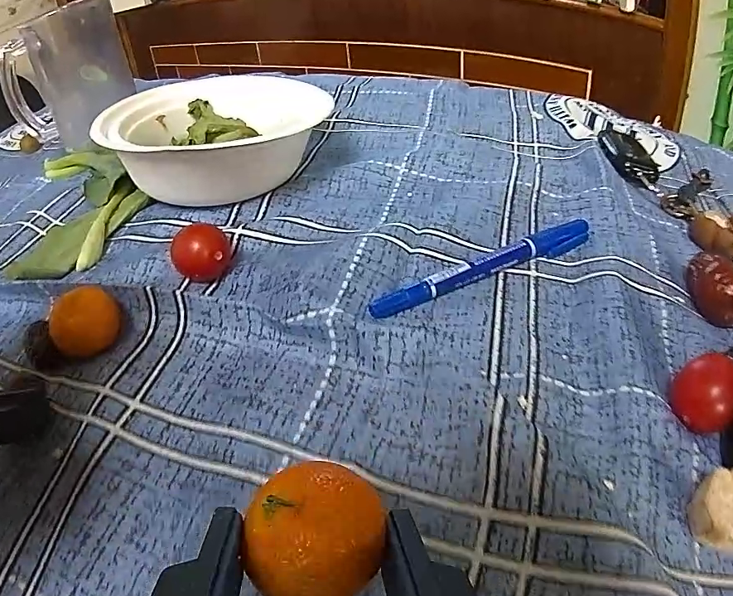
Q1. How much is the distance from point column 161, row 466 to point column 244, row 162 (meters)? Return JSON.
A1. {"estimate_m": 0.170}

Q2. Please tell me whether point column 460, row 148 or point column 161, row 466 is farther from the camera. Return JSON.
A2. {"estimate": "point column 460, row 148"}

Q3. quick q: point column 268, row 178 under 0.52 m from the cam? Return JSON.
A3. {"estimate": true}

Q4. i need the depth for point column 504, row 417
Give it in meters. Return JSON.
A4. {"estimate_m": 0.174}

